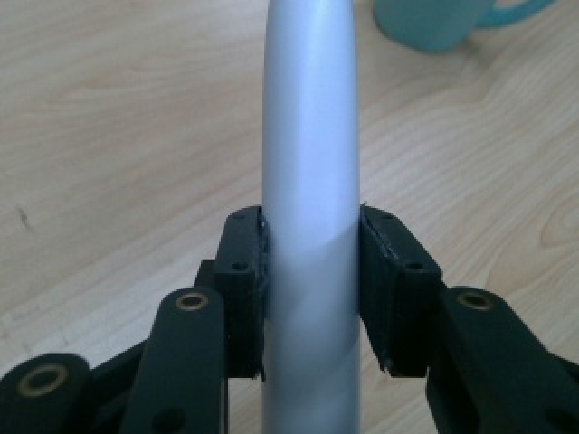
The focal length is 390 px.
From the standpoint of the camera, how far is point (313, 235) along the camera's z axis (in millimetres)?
90

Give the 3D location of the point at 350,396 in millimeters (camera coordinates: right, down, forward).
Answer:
(14, 42, 93)

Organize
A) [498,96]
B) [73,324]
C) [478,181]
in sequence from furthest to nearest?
[498,96], [478,181], [73,324]

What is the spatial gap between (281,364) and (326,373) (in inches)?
0.41

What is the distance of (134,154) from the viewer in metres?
0.222

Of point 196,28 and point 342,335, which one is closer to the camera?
point 342,335

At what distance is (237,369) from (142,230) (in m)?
0.147

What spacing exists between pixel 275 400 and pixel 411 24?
255 millimetres

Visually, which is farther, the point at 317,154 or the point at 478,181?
the point at 478,181

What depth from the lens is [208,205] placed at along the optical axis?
0.217 m

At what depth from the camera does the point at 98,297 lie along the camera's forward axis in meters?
0.190

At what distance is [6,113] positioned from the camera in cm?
22.0

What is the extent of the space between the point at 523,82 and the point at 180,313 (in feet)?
1.007

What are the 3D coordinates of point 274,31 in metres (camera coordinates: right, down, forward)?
(-0.004, -0.045, 0.095)

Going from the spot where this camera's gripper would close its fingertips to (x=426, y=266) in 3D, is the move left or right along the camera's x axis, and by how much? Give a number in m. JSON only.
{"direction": "right", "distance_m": 0.023}

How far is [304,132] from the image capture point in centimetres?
9.1

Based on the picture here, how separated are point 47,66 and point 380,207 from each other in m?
0.222

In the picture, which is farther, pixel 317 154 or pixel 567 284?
pixel 567 284

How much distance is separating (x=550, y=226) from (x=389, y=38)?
0.163m

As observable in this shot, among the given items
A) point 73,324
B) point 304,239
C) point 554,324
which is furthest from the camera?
point 554,324

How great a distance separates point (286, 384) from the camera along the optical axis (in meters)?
0.091

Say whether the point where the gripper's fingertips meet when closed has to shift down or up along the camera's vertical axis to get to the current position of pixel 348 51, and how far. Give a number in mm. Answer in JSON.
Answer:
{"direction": "up", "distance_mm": 47}

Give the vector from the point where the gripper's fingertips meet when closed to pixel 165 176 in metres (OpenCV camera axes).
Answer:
(-0.074, -0.031, 0.106)

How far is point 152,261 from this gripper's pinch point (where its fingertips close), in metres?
0.116

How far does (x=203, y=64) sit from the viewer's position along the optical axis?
252 millimetres

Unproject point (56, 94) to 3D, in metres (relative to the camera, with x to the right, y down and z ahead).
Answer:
(-0.141, -0.074, 0.229)

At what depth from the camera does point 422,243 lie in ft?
0.742
